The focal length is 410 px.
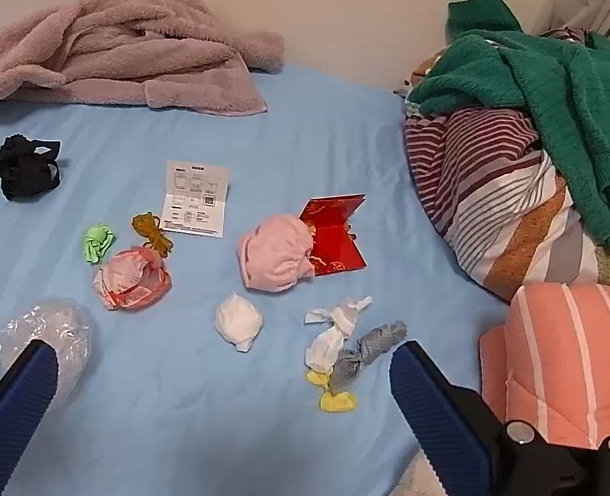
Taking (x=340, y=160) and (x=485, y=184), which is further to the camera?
(x=340, y=160)

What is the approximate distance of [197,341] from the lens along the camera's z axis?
0.461 m

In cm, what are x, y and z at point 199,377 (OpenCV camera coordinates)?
(-11.3, 14.6, 43.6)

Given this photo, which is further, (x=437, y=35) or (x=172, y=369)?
(x=437, y=35)

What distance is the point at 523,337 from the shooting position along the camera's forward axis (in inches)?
16.20

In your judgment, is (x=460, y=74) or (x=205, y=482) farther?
(x=460, y=74)

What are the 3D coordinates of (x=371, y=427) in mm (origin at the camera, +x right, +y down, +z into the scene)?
(85, 209, 451)

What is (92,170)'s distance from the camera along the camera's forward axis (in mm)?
566

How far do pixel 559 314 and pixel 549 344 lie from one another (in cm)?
3.6

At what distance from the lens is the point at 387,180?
2.340 ft

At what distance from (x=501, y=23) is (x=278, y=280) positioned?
0.729 meters

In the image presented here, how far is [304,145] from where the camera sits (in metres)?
0.714

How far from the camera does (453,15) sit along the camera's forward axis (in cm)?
75.5

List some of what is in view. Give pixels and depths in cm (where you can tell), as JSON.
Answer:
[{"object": "tissue ball", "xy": [238, 320], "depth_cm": 45.6}, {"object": "wrappers", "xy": [342, 349], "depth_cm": 50.1}, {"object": "green towel", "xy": [555, 115], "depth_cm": 51.2}, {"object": "pink striped quilt", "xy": [587, 357]}]

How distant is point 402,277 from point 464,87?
1.017 feet

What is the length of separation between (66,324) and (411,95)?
26.56 inches

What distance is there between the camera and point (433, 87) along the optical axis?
648mm

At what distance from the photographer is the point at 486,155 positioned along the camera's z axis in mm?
515
